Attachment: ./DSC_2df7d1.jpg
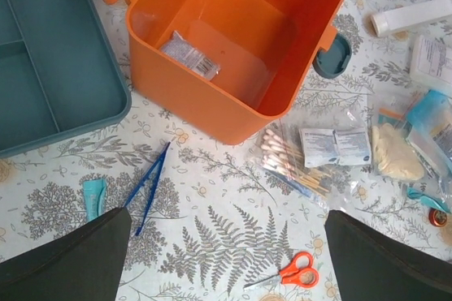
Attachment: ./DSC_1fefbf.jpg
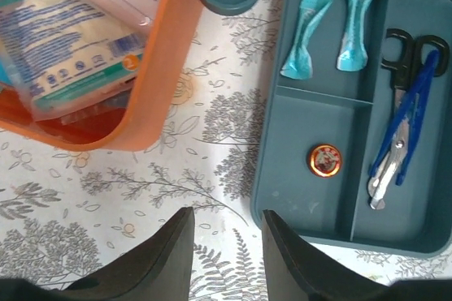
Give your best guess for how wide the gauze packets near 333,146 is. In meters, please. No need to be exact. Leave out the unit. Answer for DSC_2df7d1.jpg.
0.04
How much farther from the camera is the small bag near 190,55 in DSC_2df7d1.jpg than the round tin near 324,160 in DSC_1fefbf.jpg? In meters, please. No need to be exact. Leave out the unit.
0.13
